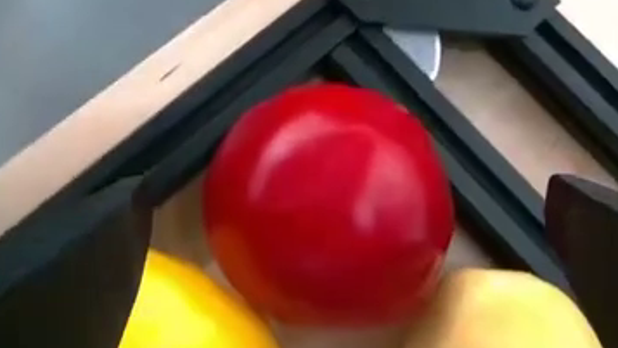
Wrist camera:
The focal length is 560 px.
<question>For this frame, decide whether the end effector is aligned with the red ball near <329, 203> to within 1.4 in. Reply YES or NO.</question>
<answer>YES</answer>
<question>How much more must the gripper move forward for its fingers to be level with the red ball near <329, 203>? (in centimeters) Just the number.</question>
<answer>2.6</answer>
